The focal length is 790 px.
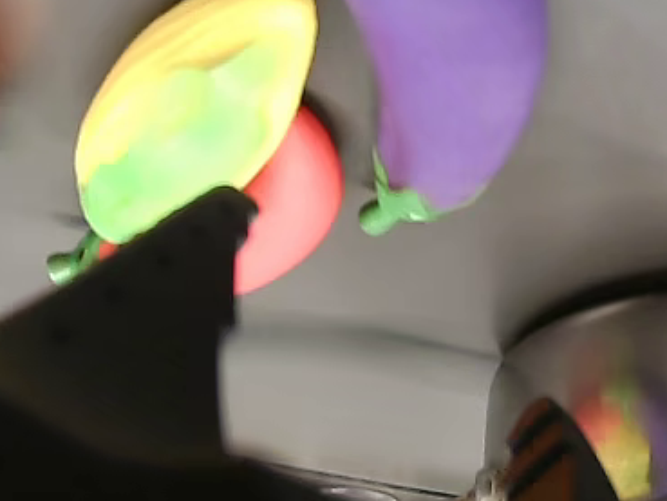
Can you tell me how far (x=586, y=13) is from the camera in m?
0.19

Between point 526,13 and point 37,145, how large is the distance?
0.603 ft

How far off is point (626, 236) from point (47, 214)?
0.23 meters

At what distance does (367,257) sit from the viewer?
0.31 m

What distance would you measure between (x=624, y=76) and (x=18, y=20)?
18.1cm

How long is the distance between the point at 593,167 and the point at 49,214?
212 millimetres

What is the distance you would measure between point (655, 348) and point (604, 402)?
0.03 metres

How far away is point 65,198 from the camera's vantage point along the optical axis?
0.30 m

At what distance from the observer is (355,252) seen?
30.5cm

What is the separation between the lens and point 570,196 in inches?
10.22

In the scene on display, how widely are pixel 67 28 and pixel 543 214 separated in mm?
173

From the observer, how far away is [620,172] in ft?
0.80

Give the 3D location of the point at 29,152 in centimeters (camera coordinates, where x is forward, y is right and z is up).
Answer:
(27.0, -11.4, 3.8)

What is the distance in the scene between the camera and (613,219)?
267mm

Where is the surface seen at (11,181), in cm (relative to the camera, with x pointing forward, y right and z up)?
(28.8, -12.9, 2.9)

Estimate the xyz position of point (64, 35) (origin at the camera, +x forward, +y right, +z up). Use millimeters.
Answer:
(218, -83, 67)

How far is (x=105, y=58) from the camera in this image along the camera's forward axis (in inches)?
8.96

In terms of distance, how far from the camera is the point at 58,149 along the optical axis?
268 mm
